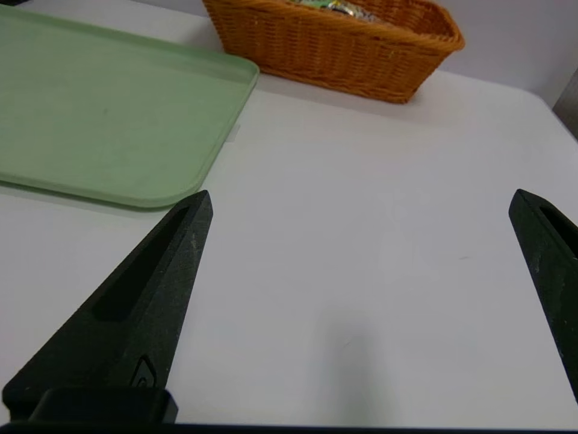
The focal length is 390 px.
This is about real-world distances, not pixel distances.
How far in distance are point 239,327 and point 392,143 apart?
0.837 feet

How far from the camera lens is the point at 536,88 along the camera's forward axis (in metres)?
0.578

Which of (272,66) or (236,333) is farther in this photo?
(272,66)

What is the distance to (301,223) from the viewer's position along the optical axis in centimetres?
28.2

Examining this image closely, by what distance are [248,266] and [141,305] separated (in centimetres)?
16.7

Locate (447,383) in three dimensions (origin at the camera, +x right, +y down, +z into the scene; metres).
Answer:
(0.085, 0.089, 0.201)

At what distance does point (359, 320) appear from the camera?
224 millimetres

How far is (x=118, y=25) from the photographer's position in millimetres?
510

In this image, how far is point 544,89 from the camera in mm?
578

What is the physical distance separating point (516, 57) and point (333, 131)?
372 millimetres

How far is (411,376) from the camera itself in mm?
202

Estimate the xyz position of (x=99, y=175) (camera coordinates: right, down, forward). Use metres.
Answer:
(-0.133, -0.029, 0.288)

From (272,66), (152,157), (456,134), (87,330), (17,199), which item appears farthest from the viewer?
(272,66)

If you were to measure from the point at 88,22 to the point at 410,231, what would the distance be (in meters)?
0.469

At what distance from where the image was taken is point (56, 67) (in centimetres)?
39.5

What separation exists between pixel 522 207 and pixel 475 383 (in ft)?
0.455

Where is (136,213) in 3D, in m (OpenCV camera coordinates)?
(-0.100, -0.002, 0.268)

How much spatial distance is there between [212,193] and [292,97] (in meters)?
0.188

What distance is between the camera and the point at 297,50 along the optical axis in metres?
0.431

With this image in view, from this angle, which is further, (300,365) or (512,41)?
(512,41)

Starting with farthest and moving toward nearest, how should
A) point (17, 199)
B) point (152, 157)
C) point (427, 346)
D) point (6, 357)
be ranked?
point (152, 157), point (17, 199), point (427, 346), point (6, 357)

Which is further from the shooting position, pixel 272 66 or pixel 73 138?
pixel 272 66

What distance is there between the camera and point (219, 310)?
21.9 centimetres
